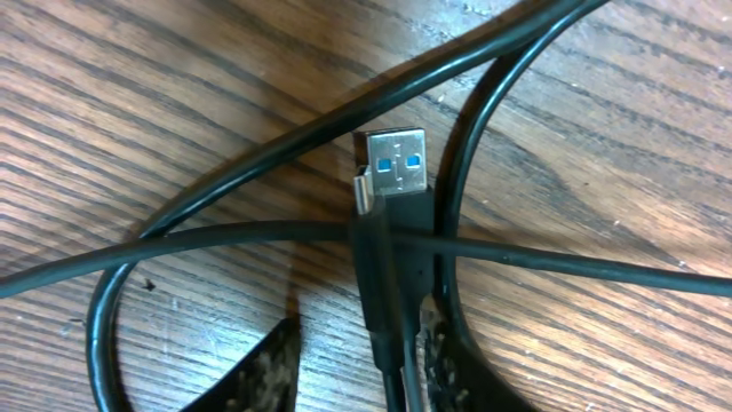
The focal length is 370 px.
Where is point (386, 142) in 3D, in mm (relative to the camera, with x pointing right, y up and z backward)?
(4, 13, -77)

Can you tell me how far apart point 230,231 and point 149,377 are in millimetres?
50

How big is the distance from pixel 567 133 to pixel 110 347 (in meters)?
0.123

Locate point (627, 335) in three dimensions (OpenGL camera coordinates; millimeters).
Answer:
(74, -36, -104)

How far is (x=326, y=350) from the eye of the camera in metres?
0.099

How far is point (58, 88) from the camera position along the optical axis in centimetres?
7.3

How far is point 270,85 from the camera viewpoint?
2.97 inches

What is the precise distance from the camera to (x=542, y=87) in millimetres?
79

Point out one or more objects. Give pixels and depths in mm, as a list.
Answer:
- USB plug (395, 166): 79 mm

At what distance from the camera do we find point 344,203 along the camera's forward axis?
8.5cm

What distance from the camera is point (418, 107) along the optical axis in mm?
79

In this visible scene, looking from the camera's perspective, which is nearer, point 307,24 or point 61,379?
point 307,24

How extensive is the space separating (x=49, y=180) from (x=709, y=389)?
18.7 centimetres

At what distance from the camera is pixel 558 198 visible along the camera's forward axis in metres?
0.088

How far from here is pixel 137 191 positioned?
81 mm

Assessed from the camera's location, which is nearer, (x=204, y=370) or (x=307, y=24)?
(x=307, y=24)
